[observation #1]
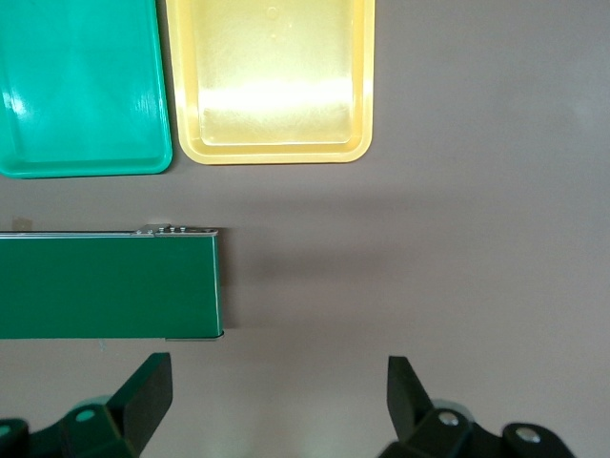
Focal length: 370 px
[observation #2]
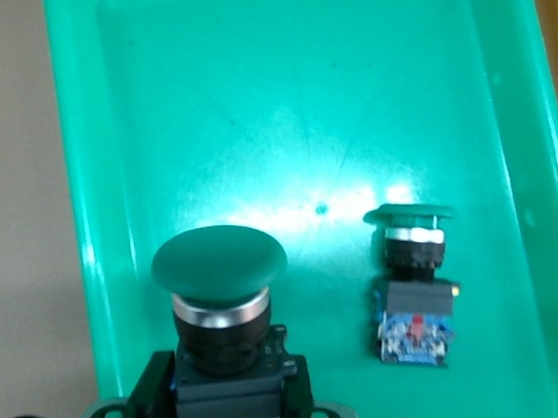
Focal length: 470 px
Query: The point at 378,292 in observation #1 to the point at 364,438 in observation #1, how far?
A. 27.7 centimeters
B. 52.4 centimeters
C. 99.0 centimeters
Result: A
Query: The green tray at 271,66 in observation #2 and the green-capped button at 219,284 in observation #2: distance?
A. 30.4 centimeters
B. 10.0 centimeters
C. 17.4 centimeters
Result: C
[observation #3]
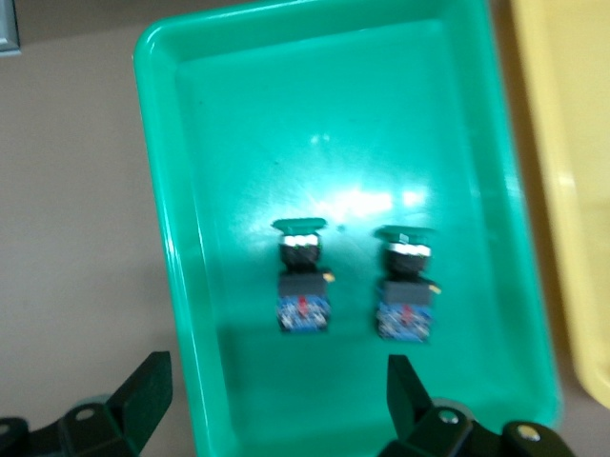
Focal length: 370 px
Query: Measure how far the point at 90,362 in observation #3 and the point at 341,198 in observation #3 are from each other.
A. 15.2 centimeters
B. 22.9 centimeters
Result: B
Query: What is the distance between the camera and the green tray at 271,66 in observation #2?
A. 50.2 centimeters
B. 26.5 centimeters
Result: B
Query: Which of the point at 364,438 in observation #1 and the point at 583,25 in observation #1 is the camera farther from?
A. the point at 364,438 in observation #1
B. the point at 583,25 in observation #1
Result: A
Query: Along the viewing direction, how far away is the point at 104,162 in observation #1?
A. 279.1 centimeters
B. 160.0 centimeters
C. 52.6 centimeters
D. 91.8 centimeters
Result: C
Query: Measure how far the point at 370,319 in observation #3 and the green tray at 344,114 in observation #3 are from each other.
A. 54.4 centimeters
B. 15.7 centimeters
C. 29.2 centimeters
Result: B
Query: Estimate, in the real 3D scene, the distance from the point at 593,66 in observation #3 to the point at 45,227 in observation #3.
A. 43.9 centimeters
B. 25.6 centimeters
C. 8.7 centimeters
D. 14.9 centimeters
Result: A
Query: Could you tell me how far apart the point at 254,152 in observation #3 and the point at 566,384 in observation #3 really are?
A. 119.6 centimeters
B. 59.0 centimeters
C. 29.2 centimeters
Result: C
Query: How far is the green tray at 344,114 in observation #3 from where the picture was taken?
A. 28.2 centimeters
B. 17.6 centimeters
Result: A
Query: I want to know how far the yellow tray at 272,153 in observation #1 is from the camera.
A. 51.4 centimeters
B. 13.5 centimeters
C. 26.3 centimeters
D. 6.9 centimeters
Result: A
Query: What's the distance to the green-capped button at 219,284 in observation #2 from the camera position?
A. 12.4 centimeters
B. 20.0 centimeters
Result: A
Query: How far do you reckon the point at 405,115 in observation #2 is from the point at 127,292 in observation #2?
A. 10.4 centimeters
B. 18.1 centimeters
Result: B
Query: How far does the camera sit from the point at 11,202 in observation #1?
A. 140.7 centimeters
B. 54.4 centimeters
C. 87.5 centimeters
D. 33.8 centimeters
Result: B
